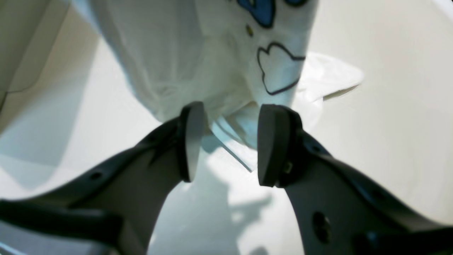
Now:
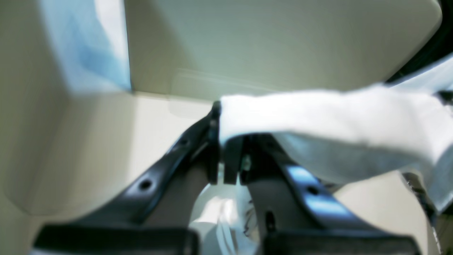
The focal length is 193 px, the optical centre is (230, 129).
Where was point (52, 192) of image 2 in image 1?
[28, 88]
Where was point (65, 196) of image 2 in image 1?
[38, 91]
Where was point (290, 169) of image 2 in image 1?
on the gripper
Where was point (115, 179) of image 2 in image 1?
[81, 75]
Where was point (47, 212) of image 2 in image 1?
[25, 104]
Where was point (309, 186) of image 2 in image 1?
on the gripper
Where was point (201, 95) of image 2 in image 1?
out of view
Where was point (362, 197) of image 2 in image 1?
[419, 81]
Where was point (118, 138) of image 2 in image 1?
[86, 36]
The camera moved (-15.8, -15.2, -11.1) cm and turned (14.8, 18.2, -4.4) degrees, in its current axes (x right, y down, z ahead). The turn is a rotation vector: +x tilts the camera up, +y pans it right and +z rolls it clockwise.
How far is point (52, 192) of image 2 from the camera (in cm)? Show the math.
In image 1: (28, 88)
Lens distortion: small
Without the rotation = (28, 88) rotated by (-14.8, -18.2, 4.4) degrees = (-151, 104)
Shift in x = -151 - 52 = -203 px
Pixels from centre = -151 - 230 = -381 px
Depth = (focal length × move right - pixels from centre × move ahead) / shift = (193 × (-15.8) - (-381) × (-11.1)) / (-203) = (-3049.4 - 4229.1) / (-203) = -7278.5 / (-203) = 35.9 cm
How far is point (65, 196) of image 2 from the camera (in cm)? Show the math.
In image 1: (38, 91)
Lens distortion: small
Without the rotation = (38, 91) rotated by (-14.8, -18.2, 4.4) degrees = (-130, 110)
Shift in x = -130 - 65 = -195 px
Pixels from centre = -130 - 230 = -360 px
Depth = (focal length × move right - pixels from centre × move ahead) / shift = (193 × (-15.8) - (-360) × (-11.1)) / (-195) = (-3049.4 - 3996) / (-195) = -7045.4 / (-195) = 36.1 cm
